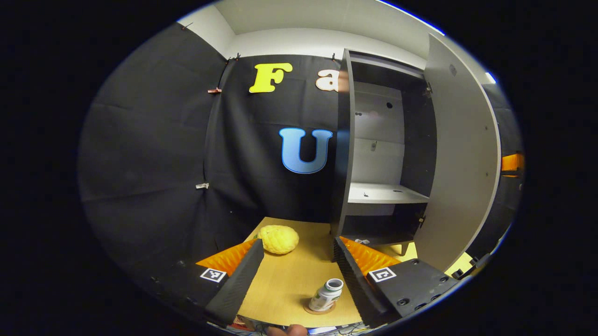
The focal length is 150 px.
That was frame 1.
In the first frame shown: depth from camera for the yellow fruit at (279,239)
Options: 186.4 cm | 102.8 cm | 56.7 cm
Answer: 56.7 cm
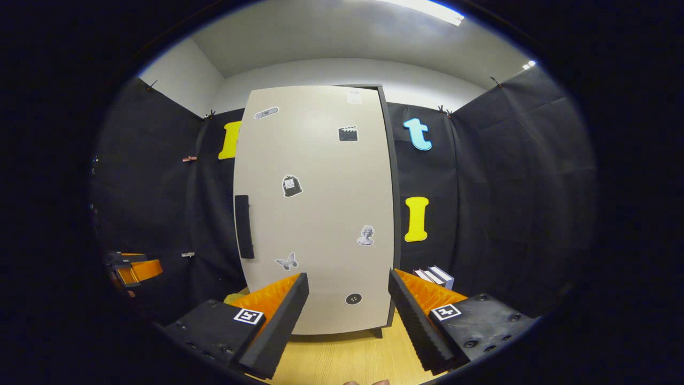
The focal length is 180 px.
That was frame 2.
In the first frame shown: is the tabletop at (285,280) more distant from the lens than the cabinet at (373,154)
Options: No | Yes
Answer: No
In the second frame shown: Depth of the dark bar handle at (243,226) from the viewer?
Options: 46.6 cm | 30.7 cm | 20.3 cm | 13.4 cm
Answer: 30.7 cm
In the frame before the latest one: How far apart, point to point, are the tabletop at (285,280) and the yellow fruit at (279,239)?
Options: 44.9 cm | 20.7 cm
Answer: 20.7 cm
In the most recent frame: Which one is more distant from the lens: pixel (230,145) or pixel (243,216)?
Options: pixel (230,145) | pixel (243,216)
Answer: pixel (230,145)
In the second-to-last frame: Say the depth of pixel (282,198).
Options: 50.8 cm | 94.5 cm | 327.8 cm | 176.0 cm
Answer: 94.5 cm
